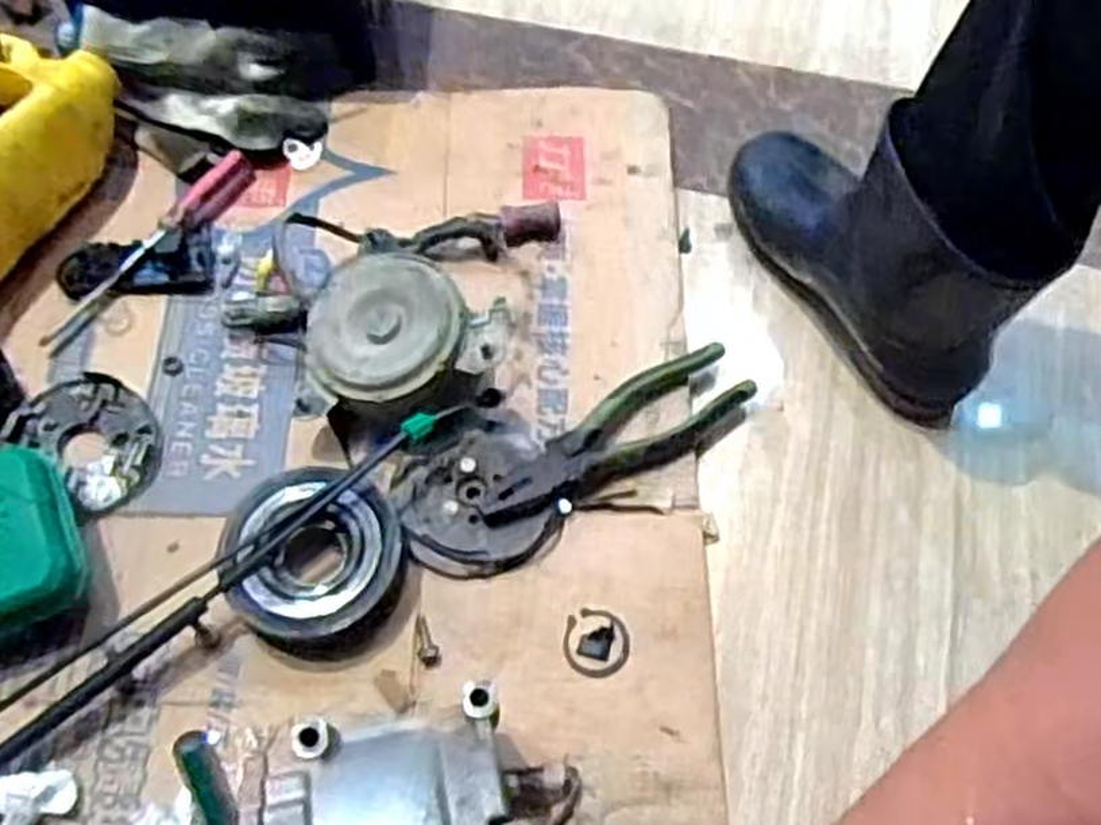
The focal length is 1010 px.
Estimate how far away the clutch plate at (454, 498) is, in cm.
63.8
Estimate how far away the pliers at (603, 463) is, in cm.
64.6
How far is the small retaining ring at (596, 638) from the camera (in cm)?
59.1
